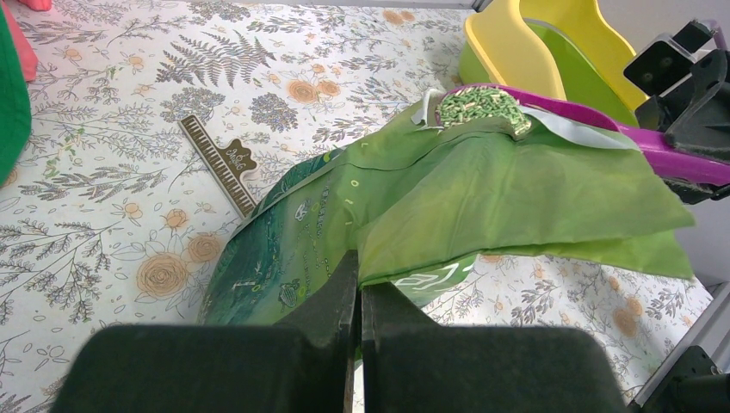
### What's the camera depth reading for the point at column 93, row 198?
Approximately 32.6 cm

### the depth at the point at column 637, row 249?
Approximately 10.4 cm

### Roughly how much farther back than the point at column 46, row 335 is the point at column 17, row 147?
Approximately 4.6 cm

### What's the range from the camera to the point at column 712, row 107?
Approximately 26.2 cm

